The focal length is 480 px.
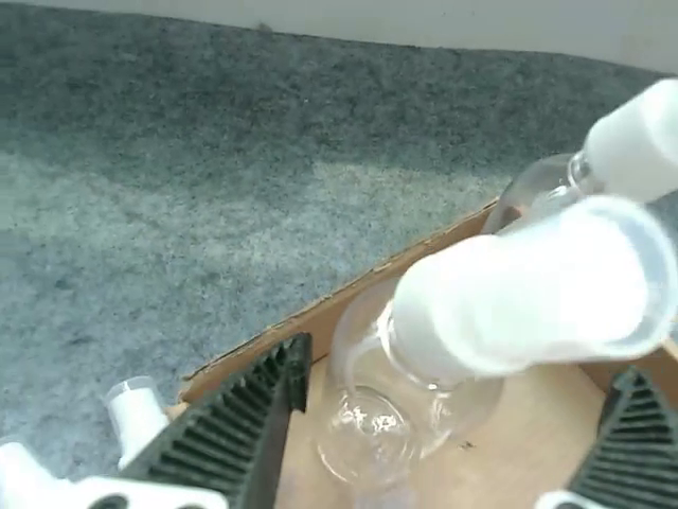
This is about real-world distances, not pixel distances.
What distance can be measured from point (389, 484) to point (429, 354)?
4.39 inches

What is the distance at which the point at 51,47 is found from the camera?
271mm

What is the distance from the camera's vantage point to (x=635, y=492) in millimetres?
75

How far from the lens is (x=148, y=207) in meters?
0.22

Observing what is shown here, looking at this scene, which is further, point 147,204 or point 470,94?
point 470,94

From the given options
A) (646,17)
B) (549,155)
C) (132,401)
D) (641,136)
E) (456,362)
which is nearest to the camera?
(456,362)

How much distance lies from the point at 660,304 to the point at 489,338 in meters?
0.02

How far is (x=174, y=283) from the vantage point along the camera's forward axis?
0.20m

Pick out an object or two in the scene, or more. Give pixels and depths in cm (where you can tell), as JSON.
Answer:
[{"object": "cardboard box", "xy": [307, 323], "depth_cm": 16.4}, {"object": "clear bottle", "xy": [402, 423]}, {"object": "capped bottle", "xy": [529, 287], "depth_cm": 5.6}]

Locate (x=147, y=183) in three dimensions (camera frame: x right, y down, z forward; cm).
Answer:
(-9.7, -3.4, 22.9)

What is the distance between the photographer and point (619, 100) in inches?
11.72

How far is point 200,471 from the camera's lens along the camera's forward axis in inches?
3.19

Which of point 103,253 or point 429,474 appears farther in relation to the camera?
point 103,253

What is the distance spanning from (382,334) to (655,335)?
0.05m

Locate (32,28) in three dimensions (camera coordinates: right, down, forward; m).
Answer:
(-0.187, -0.133, 0.278)

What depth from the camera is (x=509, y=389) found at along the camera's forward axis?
194 millimetres

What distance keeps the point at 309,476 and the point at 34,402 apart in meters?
0.10

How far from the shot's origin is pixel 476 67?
29.8cm
